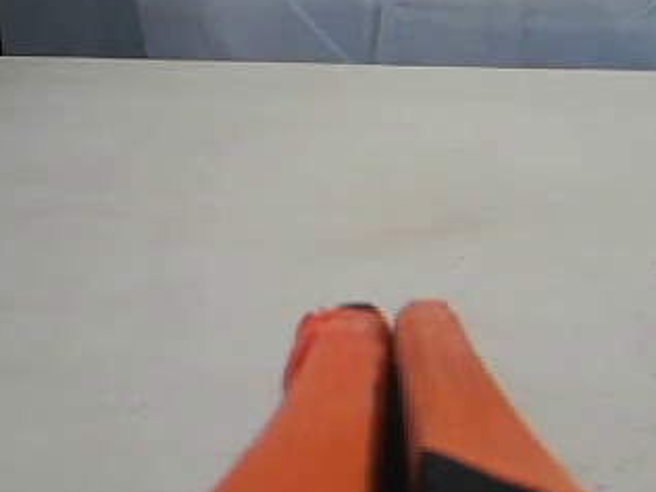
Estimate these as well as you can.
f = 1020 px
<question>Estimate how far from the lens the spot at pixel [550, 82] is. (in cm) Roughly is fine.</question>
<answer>65 centimeters</answer>
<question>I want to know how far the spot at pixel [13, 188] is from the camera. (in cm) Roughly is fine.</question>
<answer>57 centimeters</answer>
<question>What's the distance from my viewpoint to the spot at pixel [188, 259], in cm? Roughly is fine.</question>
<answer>50 centimeters</answer>
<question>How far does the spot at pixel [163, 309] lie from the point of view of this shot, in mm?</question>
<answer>470 millimeters</answer>
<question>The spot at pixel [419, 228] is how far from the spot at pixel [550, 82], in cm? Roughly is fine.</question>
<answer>19 centimeters</answer>
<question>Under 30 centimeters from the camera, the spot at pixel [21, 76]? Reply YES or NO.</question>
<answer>NO</answer>
